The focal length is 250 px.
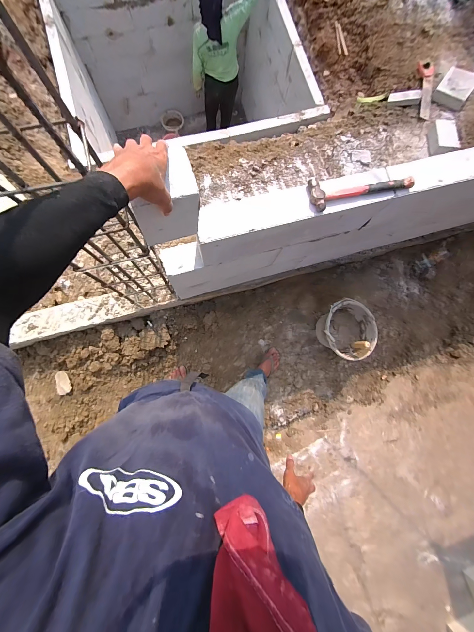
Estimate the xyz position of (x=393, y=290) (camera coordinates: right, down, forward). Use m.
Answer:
(0.851, -0.141, 1.353)

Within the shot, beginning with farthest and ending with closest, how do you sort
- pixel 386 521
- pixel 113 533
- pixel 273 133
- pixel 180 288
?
pixel 273 133 → pixel 386 521 → pixel 180 288 → pixel 113 533

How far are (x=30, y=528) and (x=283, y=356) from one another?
1263mm

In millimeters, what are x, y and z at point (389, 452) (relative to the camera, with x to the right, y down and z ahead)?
(827, 739, 1344)

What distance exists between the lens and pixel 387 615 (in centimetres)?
111.2

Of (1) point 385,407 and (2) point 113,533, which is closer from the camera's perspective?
(2) point 113,533

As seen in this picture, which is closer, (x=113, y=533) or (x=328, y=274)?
(x=113, y=533)

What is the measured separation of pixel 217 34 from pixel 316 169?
1.419m

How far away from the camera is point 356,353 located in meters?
1.233

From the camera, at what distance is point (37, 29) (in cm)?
151.8

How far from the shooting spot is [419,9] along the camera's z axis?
1354 mm

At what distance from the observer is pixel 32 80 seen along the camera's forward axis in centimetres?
140.5

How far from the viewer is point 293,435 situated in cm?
139.1

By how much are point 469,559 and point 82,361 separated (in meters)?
2.015

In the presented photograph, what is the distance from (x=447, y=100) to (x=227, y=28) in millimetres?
1507

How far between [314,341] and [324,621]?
120.5 centimetres

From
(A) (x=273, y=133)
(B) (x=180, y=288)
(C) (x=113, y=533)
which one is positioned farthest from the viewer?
(A) (x=273, y=133)

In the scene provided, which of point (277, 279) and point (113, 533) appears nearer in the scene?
point (113, 533)

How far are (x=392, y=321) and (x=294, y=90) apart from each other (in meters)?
1.801

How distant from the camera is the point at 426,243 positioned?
1352 mm

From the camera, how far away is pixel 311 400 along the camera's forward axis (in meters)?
1.401

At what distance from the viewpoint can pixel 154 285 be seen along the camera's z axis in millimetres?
1102

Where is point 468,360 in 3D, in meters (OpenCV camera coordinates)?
(1.350, 0.262, 1.447)
